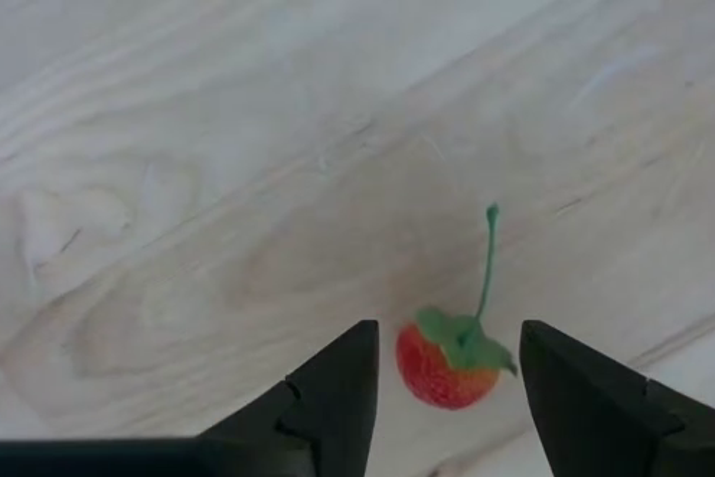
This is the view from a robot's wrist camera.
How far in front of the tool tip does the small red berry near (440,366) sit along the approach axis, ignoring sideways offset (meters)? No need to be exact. 0.01 m
